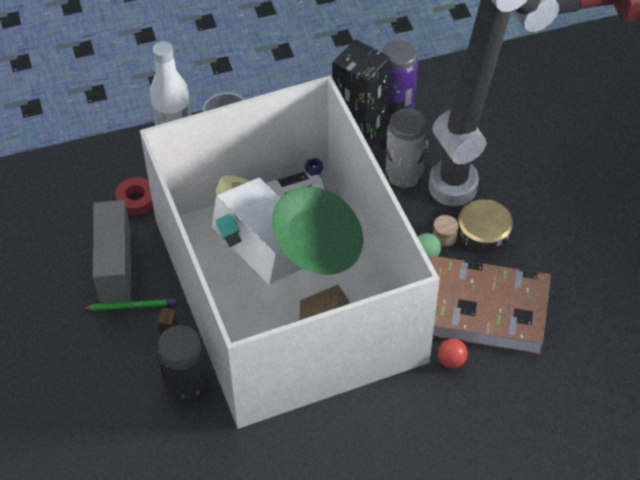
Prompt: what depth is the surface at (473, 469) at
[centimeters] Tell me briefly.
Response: Close to 183 centimeters.

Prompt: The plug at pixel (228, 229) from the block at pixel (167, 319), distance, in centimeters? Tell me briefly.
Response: Looks like 18 centimeters.

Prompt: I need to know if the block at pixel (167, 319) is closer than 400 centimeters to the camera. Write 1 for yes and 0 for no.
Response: 1

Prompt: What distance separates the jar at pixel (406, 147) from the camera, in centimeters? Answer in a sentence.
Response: It's about 204 centimeters away.

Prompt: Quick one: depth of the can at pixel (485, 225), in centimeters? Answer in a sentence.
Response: The can at pixel (485, 225) sits about 204 centimeters away.

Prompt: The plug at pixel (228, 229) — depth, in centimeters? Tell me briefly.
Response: Around 187 centimeters.

